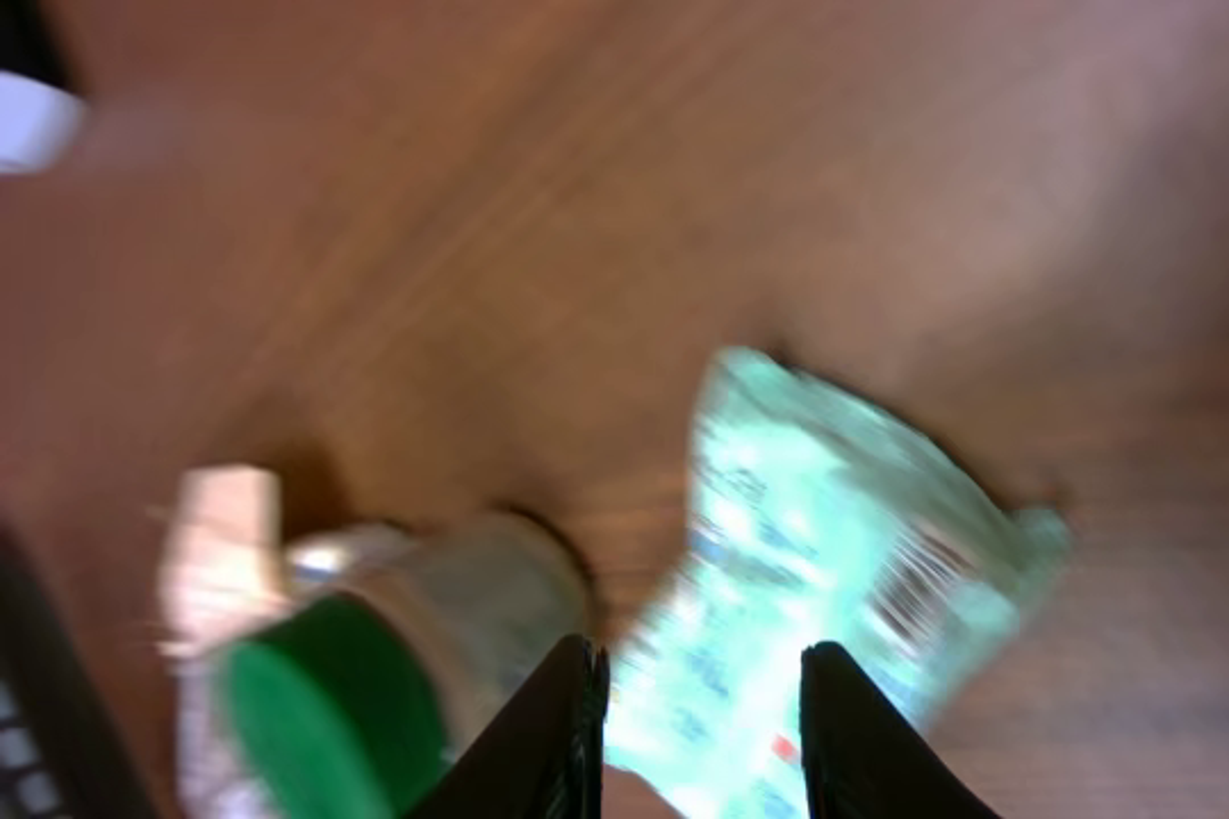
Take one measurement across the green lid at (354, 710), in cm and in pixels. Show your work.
Physical size ≈ 4.4 cm
Opposite edges: (251, 765), (424, 673)
Size in the image = √((424 − 251)² + (765 − 673)²) = 196 px
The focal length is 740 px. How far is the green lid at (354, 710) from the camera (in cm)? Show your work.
Depth = focal length × physical size ÷ size in the image = 740 × 4.4 ÷ 196 = 16.6 cm
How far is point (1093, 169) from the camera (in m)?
0.127
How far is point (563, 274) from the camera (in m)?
0.192
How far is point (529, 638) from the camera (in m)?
0.201
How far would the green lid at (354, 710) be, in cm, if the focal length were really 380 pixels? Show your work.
Depth = focal length × physical size ÷ size in the image = 380 × 4.4 ÷ 196 = 8.5 cm
